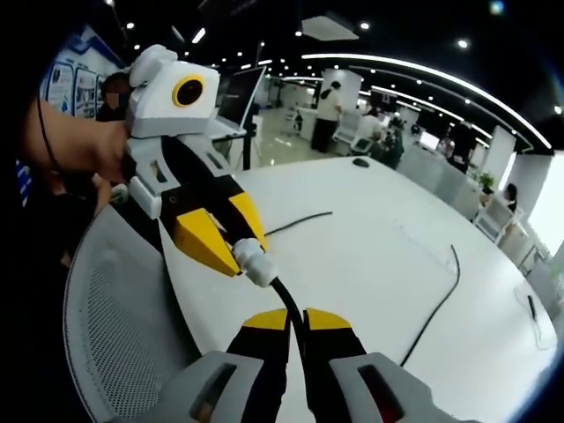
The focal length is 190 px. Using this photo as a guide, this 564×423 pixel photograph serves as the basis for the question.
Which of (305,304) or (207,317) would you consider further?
(305,304)

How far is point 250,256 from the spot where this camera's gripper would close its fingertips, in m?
0.052

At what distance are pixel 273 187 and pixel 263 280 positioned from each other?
508 mm

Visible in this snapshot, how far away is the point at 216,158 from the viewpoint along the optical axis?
143 mm

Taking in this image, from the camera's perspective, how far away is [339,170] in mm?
812

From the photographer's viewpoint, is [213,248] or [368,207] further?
[368,207]

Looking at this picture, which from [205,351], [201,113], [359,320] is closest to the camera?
[201,113]

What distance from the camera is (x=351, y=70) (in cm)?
426.6

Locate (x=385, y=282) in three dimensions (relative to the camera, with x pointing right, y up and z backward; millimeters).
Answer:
(202, -134, -343)

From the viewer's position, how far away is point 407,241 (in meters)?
0.463

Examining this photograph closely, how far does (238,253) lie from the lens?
0.352ft

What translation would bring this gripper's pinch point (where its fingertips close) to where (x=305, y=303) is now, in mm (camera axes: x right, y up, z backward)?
(21, -81, -167)

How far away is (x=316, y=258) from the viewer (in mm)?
378

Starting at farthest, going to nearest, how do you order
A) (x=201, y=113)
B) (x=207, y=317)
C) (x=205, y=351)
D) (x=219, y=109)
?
(x=219, y=109), (x=207, y=317), (x=205, y=351), (x=201, y=113)

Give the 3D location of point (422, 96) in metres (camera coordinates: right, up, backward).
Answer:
(4.104, 3.813, -3.727)

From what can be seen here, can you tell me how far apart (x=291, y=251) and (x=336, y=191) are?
0.335 metres

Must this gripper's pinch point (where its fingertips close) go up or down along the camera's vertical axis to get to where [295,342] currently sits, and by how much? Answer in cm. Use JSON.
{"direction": "down", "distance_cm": 12.1}

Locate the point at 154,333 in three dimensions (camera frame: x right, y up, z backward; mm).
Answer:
(-197, -166, -178)

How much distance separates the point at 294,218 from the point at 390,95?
368.9 cm

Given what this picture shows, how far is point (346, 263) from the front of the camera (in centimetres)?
37.5

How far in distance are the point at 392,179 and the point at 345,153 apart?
251.3cm

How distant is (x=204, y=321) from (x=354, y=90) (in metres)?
6.478

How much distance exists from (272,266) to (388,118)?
393.6cm

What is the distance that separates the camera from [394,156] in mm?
2160

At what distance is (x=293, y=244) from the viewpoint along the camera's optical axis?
40.1 centimetres

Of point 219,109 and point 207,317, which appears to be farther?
point 219,109

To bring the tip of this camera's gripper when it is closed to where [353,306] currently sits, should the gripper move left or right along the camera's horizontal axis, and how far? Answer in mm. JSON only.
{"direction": "right", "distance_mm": 109}
